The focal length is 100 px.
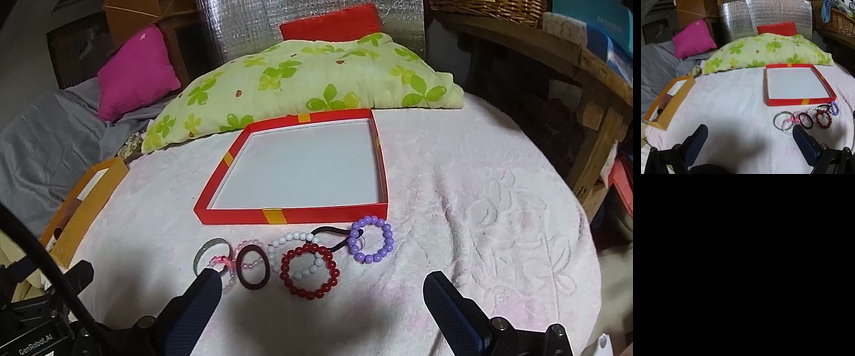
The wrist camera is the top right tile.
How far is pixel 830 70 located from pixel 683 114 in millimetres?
835

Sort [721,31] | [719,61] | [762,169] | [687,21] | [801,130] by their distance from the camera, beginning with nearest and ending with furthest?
[801,130]
[762,169]
[719,61]
[687,21]
[721,31]

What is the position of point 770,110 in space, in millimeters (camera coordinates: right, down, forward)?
(72, 74, 305)

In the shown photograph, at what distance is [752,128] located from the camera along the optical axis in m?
0.266

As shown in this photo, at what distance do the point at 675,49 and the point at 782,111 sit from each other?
98.6 centimetres

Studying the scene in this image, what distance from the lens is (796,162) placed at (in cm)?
16.3

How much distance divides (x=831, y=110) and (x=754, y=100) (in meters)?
0.284

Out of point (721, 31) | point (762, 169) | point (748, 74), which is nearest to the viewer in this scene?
point (762, 169)

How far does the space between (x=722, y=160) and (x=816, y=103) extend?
345mm

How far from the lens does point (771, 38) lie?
2.145 feet

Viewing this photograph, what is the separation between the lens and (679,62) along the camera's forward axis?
0.635 metres

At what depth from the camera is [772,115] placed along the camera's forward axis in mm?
289

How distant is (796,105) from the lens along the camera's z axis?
298mm

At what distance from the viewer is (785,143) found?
0.211 metres

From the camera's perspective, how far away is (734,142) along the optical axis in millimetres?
237

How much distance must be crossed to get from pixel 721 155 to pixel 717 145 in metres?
0.033

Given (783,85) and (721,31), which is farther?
(721,31)

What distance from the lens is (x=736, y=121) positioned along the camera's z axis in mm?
294

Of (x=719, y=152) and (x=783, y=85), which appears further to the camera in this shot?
(x=783, y=85)

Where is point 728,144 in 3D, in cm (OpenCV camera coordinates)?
(-5.4, 15.4, 23.5)

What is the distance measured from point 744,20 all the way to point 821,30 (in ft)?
2.671

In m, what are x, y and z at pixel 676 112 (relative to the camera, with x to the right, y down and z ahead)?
(-0.344, 0.111, 0.374)

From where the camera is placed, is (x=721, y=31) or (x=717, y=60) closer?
(x=717, y=60)
